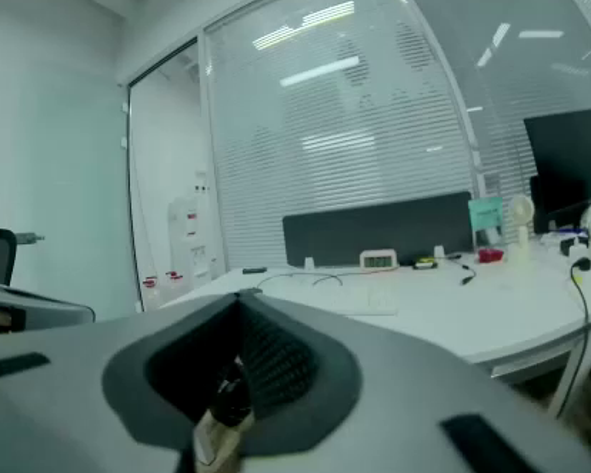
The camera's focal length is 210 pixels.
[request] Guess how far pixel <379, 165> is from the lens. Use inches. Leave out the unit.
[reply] 35.4
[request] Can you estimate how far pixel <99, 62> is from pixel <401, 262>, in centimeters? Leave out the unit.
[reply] 281.7
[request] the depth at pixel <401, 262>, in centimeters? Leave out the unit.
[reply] 87.8
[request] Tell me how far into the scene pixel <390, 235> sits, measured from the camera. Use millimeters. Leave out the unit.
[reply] 873
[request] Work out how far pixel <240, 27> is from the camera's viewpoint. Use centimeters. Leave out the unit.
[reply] 92.3
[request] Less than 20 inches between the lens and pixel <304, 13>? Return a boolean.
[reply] False
